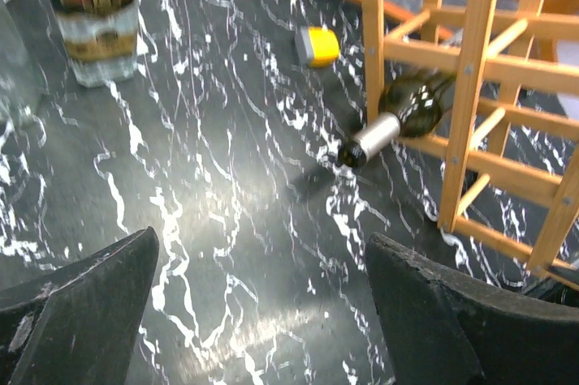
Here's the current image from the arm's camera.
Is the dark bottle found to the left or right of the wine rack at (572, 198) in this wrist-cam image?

left

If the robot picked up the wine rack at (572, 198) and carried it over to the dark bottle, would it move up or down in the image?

up

